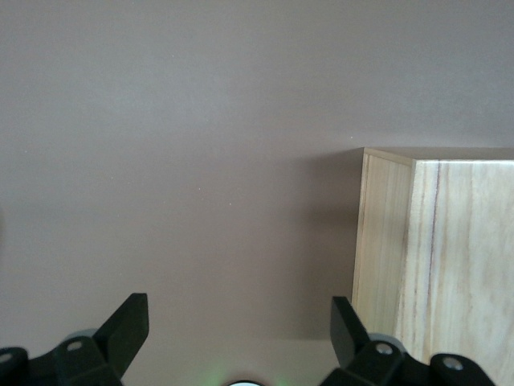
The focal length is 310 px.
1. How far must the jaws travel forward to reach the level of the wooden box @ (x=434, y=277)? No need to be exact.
9 inches
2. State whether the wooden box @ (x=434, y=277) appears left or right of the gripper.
right
